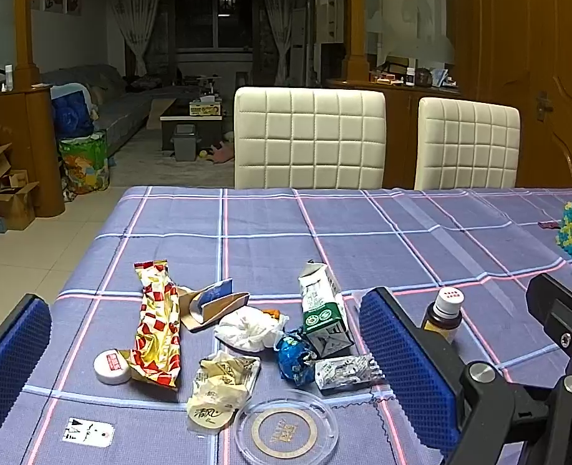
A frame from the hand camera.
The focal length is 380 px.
How far is the spot at [463, 212] from where the picture was taken? Tell me briefly. The estimated depth of the spot at [463, 212] from the camera is 0.78 m.
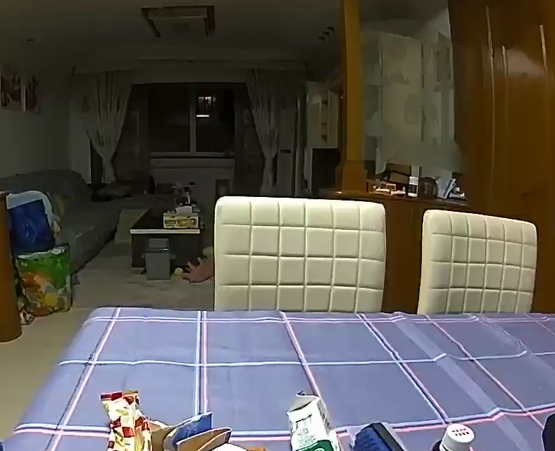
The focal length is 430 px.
How far is the spot at [168, 95] from where the picture was taken? Tell me briefly. The estimated depth of the spot at [168, 95] from the camera is 4.85 m.
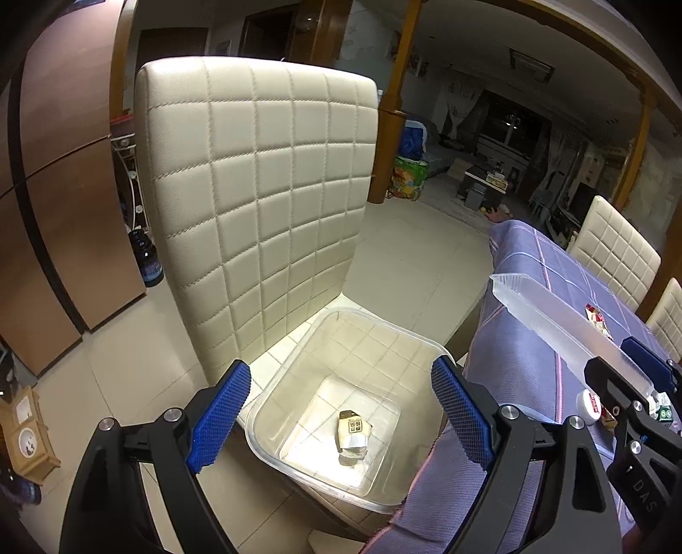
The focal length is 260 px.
How far is the spot at [347, 69] from where the picture was taken? Tell me briefly. The estimated depth of the spot at [347, 69] from the camera is 1.88 m.
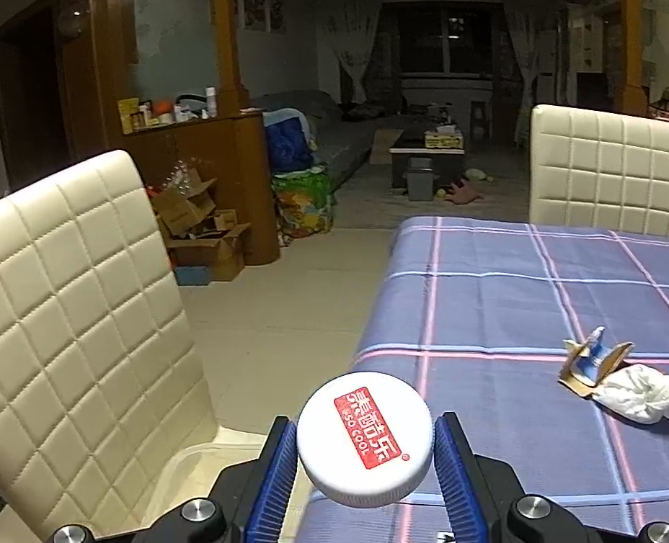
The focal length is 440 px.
How far is the spot at [171, 187] from where the picture was taken? Tell me briefly. The estimated depth of the spot at [171, 187] from the camera is 2.22 m.
